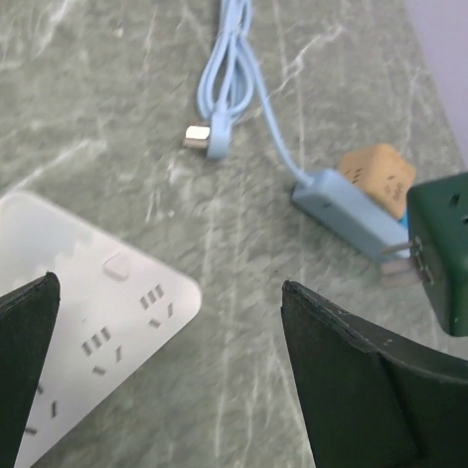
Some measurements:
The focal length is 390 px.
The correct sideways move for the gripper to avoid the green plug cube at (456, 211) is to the left.
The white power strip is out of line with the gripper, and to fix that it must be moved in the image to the right.
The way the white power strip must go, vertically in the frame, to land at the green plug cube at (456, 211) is up.
